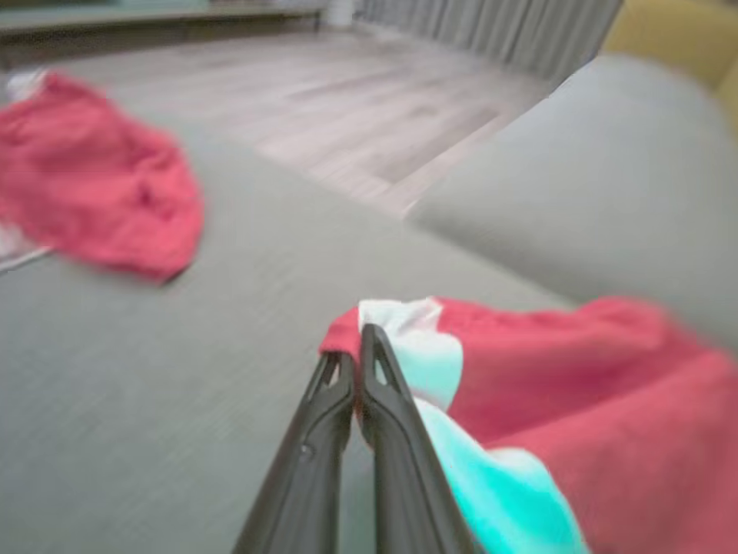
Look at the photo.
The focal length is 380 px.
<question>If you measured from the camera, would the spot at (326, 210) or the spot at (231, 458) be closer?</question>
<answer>The spot at (231, 458)</answer>
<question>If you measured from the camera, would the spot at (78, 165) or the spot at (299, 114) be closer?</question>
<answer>The spot at (78, 165)</answer>
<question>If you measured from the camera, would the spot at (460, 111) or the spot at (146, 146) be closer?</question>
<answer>The spot at (146, 146)</answer>
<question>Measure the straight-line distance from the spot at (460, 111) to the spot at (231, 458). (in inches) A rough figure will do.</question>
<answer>Roughly 81 in</answer>
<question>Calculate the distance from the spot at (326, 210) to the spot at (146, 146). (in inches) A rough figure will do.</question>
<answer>Roughly 6 in</answer>
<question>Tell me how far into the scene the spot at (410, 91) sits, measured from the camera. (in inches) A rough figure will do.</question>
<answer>Roughly 81 in</answer>
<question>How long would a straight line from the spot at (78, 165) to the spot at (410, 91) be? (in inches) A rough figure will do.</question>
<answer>Roughly 80 in</answer>
